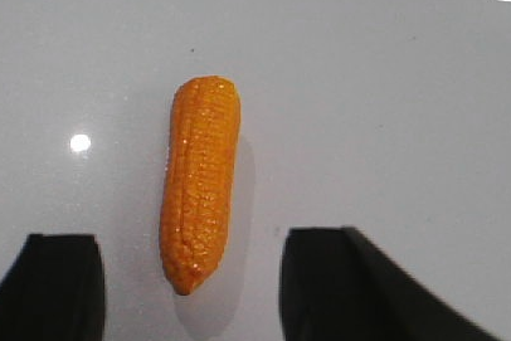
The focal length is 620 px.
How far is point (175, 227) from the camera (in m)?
0.337
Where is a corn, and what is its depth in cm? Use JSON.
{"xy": [204, 120], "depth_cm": 36.8}
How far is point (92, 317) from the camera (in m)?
0.100
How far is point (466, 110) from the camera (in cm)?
42.3
